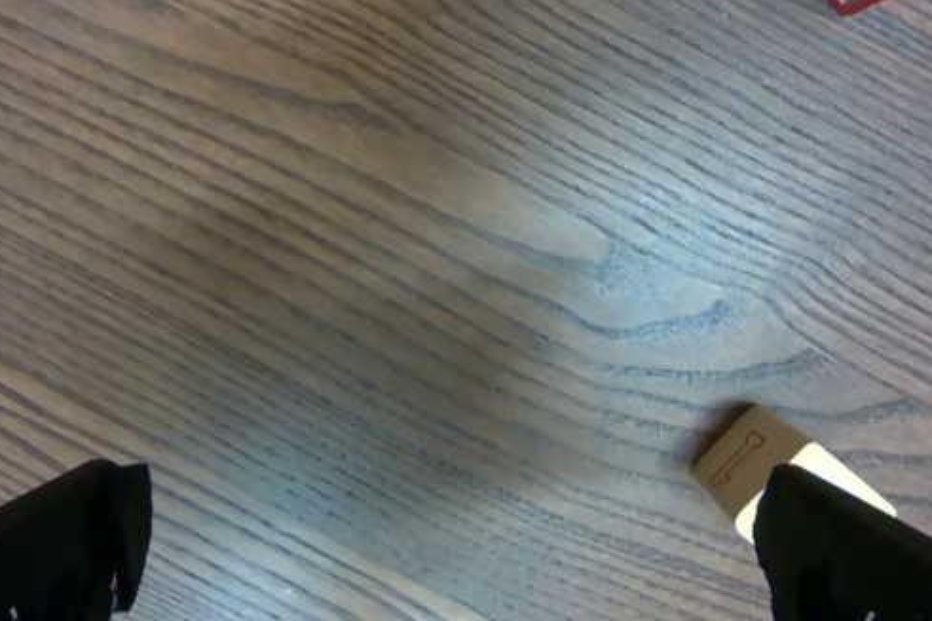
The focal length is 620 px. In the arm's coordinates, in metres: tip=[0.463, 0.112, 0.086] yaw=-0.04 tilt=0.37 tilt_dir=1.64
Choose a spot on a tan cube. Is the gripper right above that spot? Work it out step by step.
Tan cube: pixel (762, 443)
Spot straight below the gripper: (437, 371)
Gap right in the picture ~ 0.088 m
Gap up in the picture ~ -0.015 m
Picture right, in the arm's axes = (cos(yaw), sin(yaw)) = (cos(-0.04), sin(-0.04)) = (0.999, -0.040)
Picture up, in the arm's axes = (-sin(yaw), cos(yaw)) = (0.040, 0.999)
Move = gap right * picture right + gap up * picture up = 0.088 * (0.999, -0.040) + (-0.015) * (0.040, 0.999) = (0.087, -0.019) m
Target = tip + move = (0.463, 0.112) + (0.087, -0.019) = (0.550, 0.093) m
Distance to move = sqrt(0.087**2 + (-0.019)**2) = 0.089 m
Lined up (within 0.02 m)? 0.089 >= 0.02, so no
